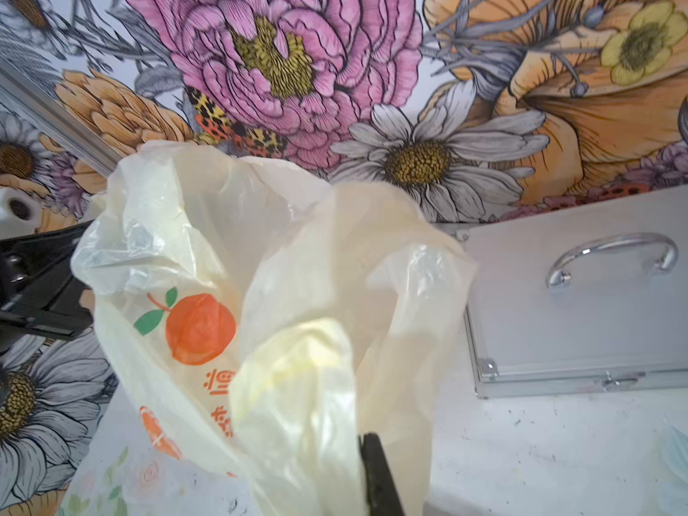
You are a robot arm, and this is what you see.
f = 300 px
how far away is the silver metal case near (616,310) from the camera in this shot
1) 550 mm
2) 55 mm
3) 255 mm
4) 119 mm
3)
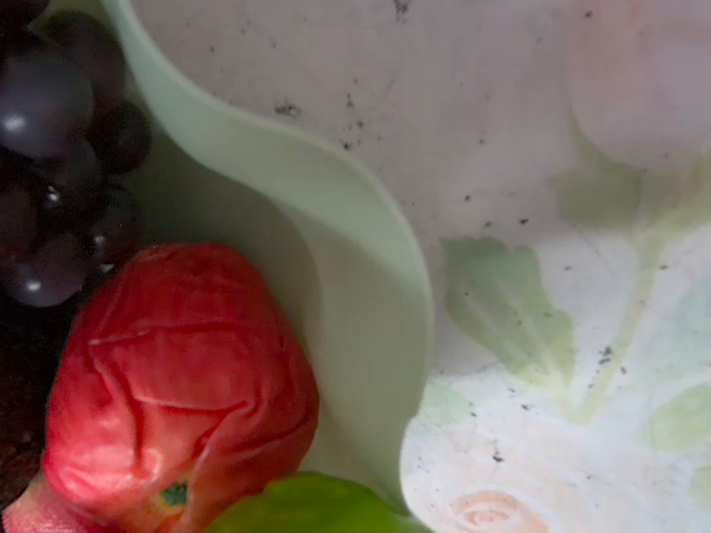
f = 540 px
how far away is the spot at (85,97) from the camera in this shot
1) 18 mm
2) 40 mm
3) 88 mm
4) 8 mm
3)
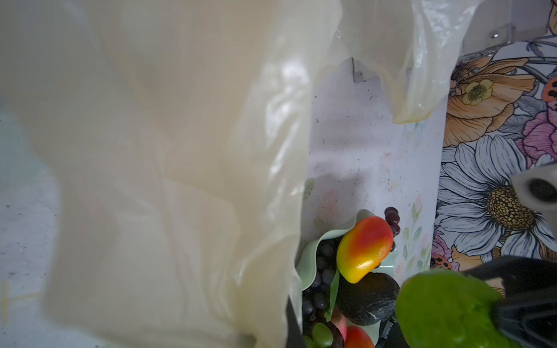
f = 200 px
how far away is the spot at (454,237) from the camera in this shot
1) 639 mm
2) 1017 mm
3) 401 mm
4) 252 mm
1)
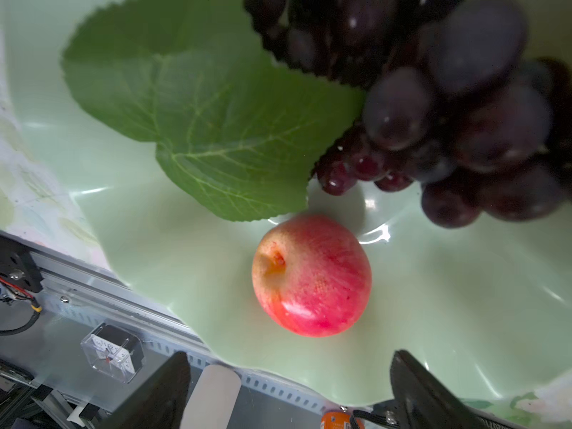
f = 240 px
how far away is the green leaf near (206,122) from the camera in this shot
1) 20 mm
2) 70 mm
3) 37 mm
4) 131 mm
2)
